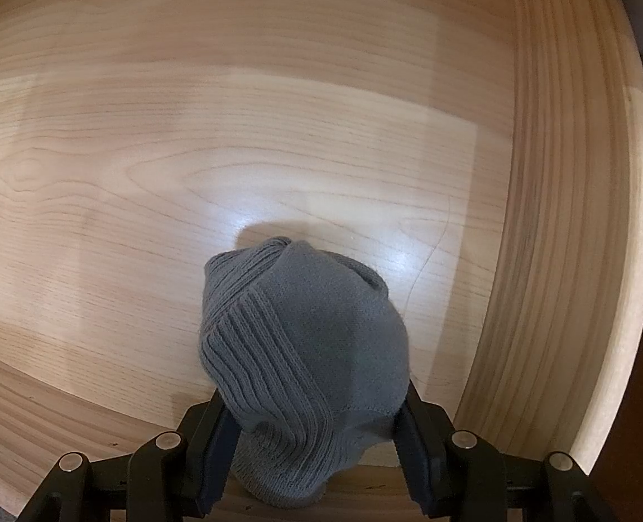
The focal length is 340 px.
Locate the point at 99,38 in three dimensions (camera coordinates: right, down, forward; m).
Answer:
(-0.104, -0.110, 0.113)

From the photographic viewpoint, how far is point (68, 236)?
116mm

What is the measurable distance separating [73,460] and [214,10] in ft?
0.56

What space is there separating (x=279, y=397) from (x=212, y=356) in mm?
21

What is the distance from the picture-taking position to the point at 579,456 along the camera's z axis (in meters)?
0.06

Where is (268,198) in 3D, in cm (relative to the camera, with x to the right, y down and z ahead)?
(-1.9, -2.3, 12.1)

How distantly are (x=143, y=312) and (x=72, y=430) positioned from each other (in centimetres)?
6.9

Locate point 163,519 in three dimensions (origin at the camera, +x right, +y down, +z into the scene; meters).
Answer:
(-0.030, 0.048, 0.046)

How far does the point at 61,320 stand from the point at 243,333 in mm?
102

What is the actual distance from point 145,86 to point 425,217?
12.6cm

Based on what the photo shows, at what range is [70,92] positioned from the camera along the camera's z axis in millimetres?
113

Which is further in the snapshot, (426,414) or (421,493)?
(426,414)

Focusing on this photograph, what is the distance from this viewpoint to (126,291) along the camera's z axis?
119mm

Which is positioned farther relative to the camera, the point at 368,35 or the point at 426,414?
the point at 368,35

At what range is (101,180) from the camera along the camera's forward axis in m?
0.12

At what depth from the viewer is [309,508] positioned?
0.10 metres

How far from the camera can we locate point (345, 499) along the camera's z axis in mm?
113

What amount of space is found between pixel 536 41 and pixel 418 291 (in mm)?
130

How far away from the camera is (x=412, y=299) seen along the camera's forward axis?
0.419ft

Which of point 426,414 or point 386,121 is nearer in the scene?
point 426,414

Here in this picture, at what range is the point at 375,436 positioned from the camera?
9.1 cm
